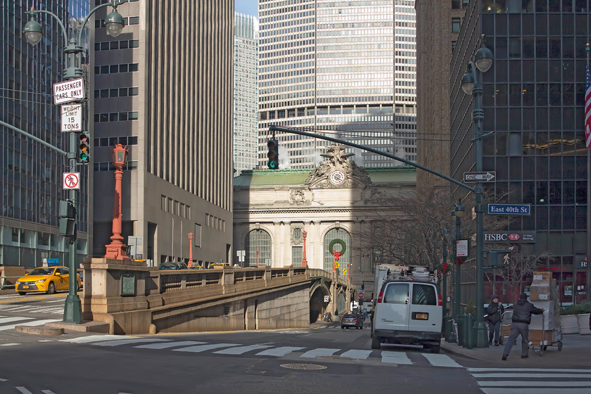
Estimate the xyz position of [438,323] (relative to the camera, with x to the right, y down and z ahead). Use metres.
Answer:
(4.39, 3.87, 22.84)

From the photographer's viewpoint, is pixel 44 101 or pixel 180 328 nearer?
pixel 180 328

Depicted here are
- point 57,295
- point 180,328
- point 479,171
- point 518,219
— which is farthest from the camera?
point 518,219

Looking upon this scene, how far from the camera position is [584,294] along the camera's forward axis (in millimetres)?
59594

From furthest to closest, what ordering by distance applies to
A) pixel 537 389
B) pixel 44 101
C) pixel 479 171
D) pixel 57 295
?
pixel 44 101, pixel 57 295, pixel 479 171, pixel 537 389

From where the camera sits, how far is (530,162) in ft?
200

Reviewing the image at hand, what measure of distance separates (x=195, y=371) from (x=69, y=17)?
6952 cm

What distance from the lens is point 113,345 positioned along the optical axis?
17.5 meters

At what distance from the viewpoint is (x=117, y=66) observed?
78250 millimetres

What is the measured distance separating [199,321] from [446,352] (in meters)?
12.0

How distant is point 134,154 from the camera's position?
76.1 m

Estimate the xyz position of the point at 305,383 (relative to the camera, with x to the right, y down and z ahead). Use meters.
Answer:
(0.17, 3.07, 12.26)

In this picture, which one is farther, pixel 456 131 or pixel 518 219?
pixel 456 131

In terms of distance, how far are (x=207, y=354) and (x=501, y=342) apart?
14489 millimetres

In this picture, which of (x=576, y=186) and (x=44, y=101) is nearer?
(x=576, y=186)

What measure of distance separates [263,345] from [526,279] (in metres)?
45.1

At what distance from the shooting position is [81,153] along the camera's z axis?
22.0m

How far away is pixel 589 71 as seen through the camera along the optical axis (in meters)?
42.9

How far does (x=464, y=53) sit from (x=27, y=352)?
2260 inches

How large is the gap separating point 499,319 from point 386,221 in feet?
107

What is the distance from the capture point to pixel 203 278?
33344 millimetres

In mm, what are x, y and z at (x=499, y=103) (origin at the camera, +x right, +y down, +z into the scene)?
(16730, -7657, 61250)

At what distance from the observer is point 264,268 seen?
47875 millimetres
